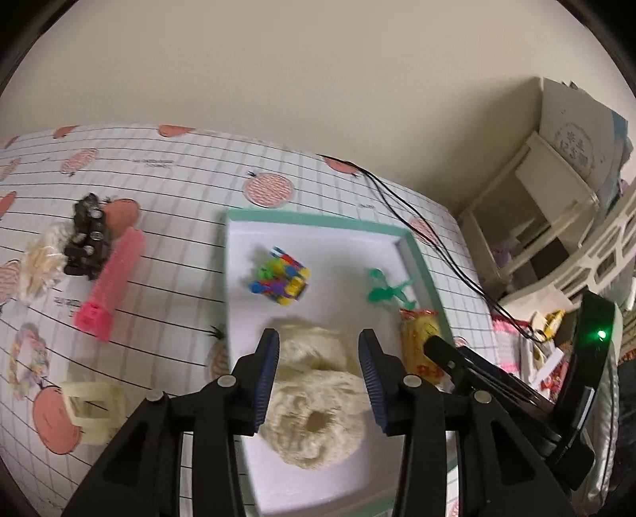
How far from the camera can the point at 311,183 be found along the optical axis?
33.3 cm

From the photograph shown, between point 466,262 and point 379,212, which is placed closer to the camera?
point 379,212

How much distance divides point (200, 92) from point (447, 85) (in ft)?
1.41

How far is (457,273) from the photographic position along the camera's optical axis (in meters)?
0.35

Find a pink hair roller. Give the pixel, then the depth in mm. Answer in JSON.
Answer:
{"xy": [113, 284], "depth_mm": 150}

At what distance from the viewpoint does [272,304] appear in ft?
0.71

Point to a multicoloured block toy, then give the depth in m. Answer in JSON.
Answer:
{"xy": [280, 281], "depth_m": 0.196}

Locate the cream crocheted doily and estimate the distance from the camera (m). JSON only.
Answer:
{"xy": [313, 402], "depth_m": 0.147}

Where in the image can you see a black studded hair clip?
[87, 248]

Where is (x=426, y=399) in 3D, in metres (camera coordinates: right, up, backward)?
(0.035, -0.041, -0.065)

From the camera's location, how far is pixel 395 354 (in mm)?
235

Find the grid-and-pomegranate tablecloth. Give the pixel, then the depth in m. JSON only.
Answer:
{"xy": [179, 167], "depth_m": 0.264}

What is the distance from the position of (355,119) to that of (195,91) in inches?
11.36

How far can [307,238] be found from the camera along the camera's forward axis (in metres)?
0.27

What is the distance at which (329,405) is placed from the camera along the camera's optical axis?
0.15m

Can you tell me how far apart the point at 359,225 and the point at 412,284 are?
10.2 cm

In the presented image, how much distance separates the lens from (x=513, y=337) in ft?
1.16

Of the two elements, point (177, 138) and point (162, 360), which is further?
point (177, 138)

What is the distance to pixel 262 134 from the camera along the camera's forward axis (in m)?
0.38

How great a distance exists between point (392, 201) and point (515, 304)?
0.28 meters

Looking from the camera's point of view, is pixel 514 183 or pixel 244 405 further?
pixel 514 183

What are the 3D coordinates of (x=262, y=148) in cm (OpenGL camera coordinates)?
(-8.5, 19.4, -33.9)

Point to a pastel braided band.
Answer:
(28, 360)
